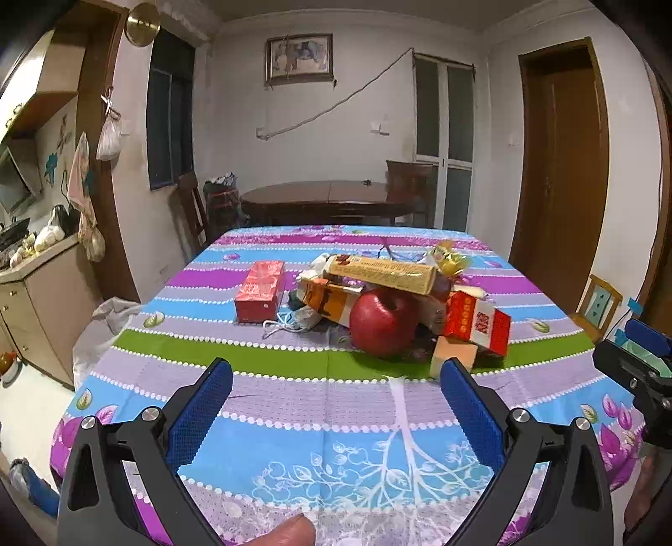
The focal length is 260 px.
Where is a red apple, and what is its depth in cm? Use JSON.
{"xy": [383, 317], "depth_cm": 26.5}
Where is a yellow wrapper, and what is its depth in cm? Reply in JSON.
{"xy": [402, 275], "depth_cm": 25.1}
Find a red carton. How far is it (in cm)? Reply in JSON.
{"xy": [257, 300], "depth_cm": 32.7}
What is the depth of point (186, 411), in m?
0.067
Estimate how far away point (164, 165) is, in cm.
143.4
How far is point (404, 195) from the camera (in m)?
1.358
